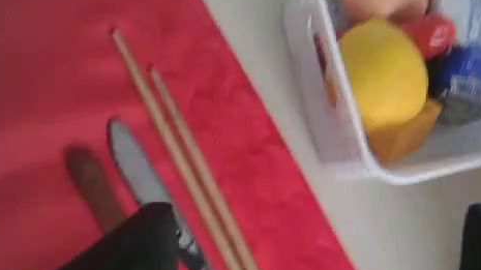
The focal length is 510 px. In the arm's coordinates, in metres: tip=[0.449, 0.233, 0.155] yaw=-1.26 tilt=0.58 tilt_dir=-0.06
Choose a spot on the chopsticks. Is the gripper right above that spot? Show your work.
Chopsticks: at (190, 171)
Going straight down, the gripper lands at: (239, 212)
Gap right in the image ≈ -0.027 m
Gap up in the image ≈ 0.022 m
Image right, in the arm's axes = (cos(yaw), sin(yaw)) = (cos(-1.26), sin(-1.26)) = (0.306, -0.952)
Image up, in the arm's axes = (-sin(yaw), cos(yaw)) = (0.952, 0.306)
Move = gap right × image right + gap up × image up = -0.027 × (0.306, -0.952) + 0.022 × (0.952, 0.306) = (0.013, 0.032) m
Target = tip + move = (0.449, 0.233) + (0.013, 0.032) = (0.462, 0.265) m
Distance to move = √(0.013² + 0.032²) = 0.035 m
Lined up (within 0.02 m)? 0.035 ≥ 0.02, so no
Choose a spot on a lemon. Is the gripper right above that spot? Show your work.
Lemon: at (382, 72)
Going straight down, the gripper lands at: (239, 212)
Gap right in the image ≈ 0.062 m
Gap up in the image ≈ 0.072 m
Image right, in the arm's axes = (cos(yaw), sin(yaw)) = (cos(-1.26), sin(-1.26)) = (0.306, -0.952)
Image up, in the arm's axes = (-sin(yaw), cos(yaw)) = (0.952, 0.306)
Move = gap right × image right + gap up × image up = 0.062 × (0.306, -0.952) + 0.072 × (0.952, 0.306) = (0.088, -0.037) m
Target = tip + move = (0.449, 0.233) + (0.088, -0.037) = (0.537, 0.196) m
Distance to move = √(0.088² + (-0.037)²) = 0.095 m
Lined up (within 0.02 m)? 0.095 ≥ 0.02, so no
